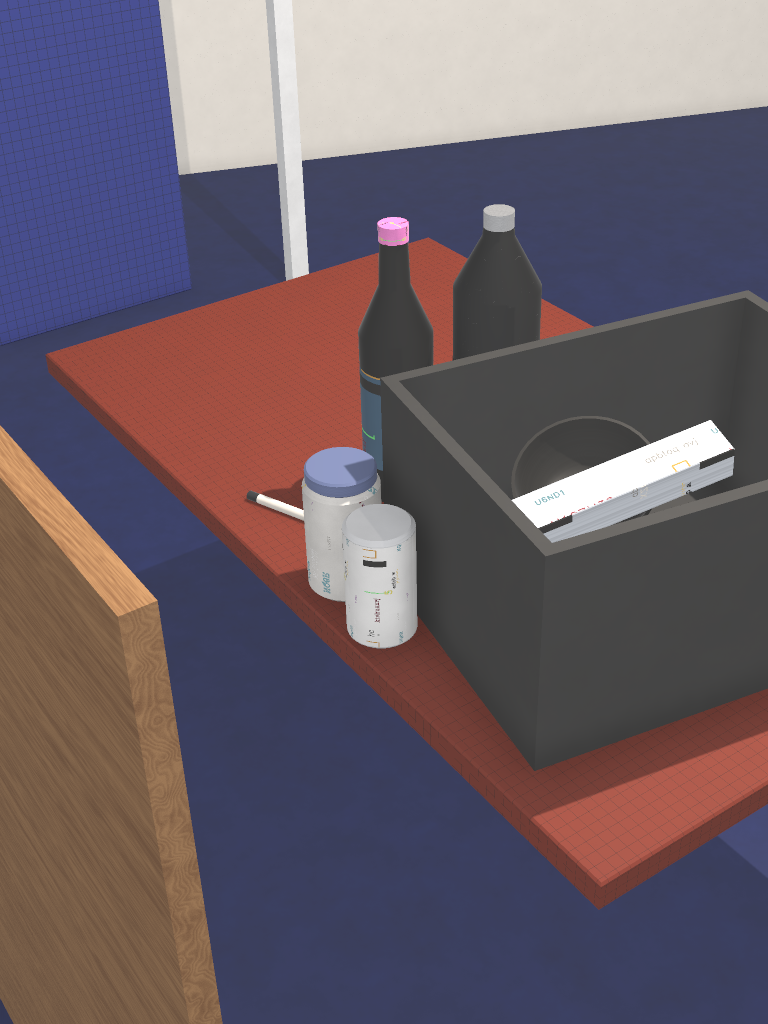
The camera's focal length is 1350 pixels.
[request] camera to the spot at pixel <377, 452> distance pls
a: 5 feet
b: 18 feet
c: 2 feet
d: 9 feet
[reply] a
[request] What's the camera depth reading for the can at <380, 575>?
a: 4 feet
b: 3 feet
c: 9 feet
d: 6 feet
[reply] a
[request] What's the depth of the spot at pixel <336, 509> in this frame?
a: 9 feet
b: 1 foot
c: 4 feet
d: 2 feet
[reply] c
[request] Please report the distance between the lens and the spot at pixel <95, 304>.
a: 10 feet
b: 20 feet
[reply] a
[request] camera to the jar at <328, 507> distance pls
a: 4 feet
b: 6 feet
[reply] a
